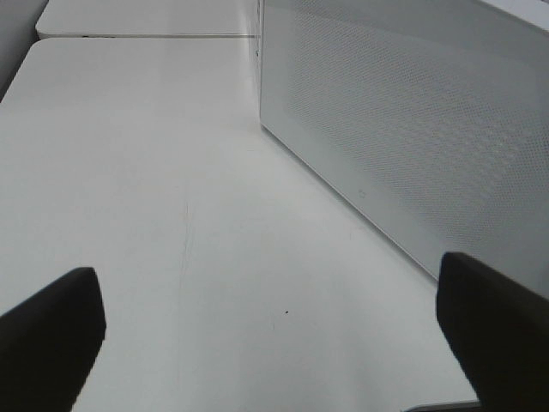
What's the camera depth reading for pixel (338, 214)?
Around 454 millimetres.
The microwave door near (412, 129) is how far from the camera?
Around 335 millimetres.
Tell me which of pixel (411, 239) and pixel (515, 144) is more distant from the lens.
Pixel (411, 239).
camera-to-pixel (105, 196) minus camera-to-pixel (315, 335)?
Around 93 millimetres.
